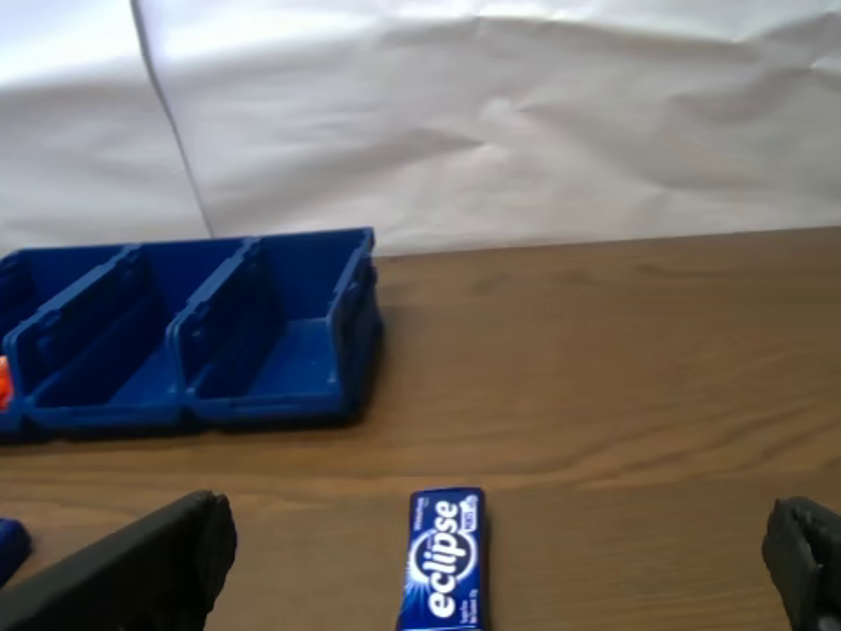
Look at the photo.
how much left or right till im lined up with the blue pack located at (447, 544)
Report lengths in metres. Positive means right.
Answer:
-0.029
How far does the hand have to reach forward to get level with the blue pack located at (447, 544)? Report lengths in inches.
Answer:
4.4
